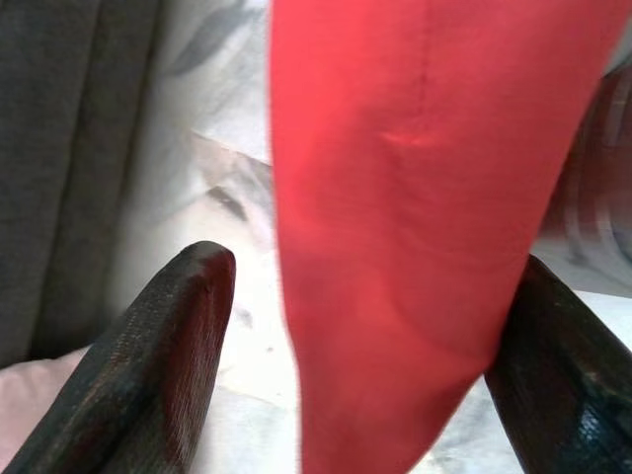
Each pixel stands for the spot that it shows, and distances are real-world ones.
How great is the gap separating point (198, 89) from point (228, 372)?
570mm

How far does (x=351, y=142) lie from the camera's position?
2.79 inches

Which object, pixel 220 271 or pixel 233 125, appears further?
pixel 233 125

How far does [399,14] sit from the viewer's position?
0.061m

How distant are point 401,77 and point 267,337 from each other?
72.4 cm

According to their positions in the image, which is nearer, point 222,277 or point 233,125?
point 222,277

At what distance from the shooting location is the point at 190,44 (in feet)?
2.734

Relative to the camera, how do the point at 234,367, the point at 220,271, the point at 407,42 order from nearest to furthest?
the point at 407,42 → the point at 220,271 → the point at 234,367

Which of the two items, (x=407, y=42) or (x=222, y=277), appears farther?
(x=222, y=277)

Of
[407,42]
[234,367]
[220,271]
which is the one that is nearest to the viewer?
[407,42]

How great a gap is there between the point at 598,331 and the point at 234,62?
0.845 metres

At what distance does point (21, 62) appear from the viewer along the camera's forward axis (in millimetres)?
484

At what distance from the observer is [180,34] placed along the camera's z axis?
2.763ft

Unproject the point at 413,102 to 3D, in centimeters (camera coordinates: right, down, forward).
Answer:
(1.5, -2.1, 6.4)

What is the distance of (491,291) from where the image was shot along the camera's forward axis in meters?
0.068

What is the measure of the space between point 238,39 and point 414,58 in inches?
33.05

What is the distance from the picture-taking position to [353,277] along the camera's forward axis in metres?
0.077

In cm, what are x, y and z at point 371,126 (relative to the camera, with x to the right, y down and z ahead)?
(0.9, -1.8, 6.8)

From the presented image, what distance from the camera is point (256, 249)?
763 mm

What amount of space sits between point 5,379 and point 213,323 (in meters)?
0.612

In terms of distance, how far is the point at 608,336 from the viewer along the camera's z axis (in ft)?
0.206

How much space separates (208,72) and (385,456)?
85.9 centimetres

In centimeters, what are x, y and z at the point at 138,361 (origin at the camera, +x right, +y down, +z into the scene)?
(-2.6, 1.9, 5.8)
